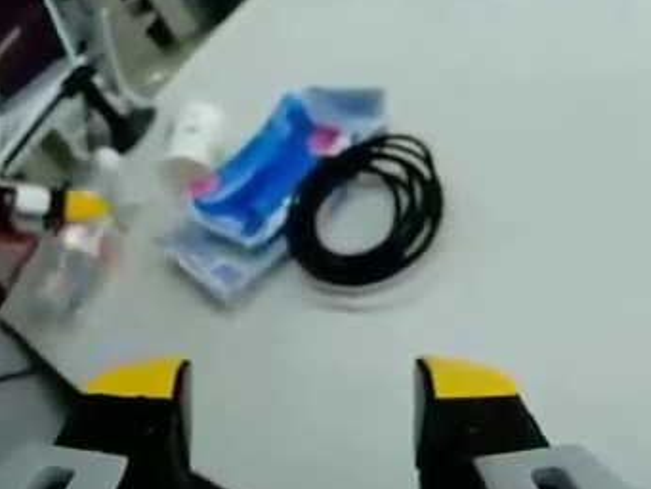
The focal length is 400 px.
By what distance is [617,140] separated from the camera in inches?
8.67

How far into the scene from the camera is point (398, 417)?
0.192m

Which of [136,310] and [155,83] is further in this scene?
[155,83]

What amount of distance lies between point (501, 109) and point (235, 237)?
0.227 m

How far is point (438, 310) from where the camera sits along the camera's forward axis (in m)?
0.219

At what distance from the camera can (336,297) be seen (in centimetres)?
25.2

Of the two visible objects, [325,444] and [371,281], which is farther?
[371,281]

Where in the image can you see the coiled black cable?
[361, 211]

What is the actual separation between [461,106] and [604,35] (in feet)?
0.574

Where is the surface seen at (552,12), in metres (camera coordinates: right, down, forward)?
(0.251, -0.232, 0.330)

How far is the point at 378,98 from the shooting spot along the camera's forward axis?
31.4cm

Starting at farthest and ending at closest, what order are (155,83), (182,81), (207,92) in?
(155,83) → (182,81) → (207,92)

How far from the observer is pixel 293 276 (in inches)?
10.91

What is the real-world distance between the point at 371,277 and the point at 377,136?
10.9cm

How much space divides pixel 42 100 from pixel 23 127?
55mm

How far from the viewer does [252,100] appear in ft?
1.533

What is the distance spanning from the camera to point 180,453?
0.269 ft

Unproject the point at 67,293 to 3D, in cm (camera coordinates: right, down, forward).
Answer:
(-27.0, 6.2, 36.7)
